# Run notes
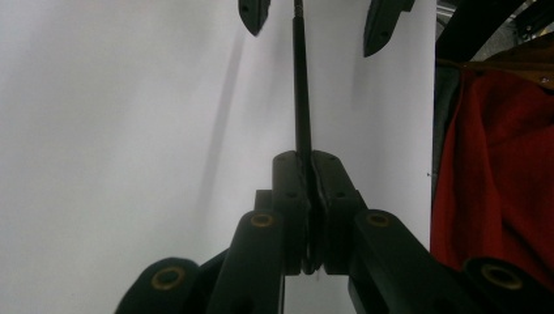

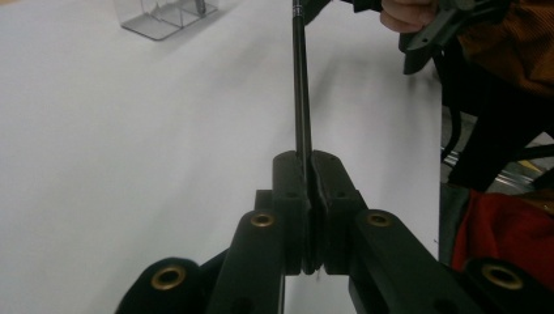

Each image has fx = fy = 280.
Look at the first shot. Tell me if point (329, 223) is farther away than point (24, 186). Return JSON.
{"result": false}
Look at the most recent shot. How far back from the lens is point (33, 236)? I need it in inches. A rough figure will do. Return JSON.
{"result_in": 6}
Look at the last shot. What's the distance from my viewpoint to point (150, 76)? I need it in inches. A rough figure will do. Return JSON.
{"result_in": 11}
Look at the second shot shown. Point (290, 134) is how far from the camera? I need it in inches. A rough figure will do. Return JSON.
{"result_in": 10}
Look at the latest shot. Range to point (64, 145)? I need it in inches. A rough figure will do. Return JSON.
{"result_in": 8}
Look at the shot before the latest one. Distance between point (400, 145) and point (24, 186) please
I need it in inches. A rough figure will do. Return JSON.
{"result_in": 9}
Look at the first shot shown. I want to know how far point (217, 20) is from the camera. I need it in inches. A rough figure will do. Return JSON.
{"result_in": 8}
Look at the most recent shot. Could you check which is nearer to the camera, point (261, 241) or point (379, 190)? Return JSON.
{"result": "point (261, 241)"}
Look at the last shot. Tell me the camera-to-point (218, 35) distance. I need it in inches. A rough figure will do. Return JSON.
{"result_in": 14}
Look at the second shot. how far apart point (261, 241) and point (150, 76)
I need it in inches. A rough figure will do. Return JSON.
{"result_in": 10}
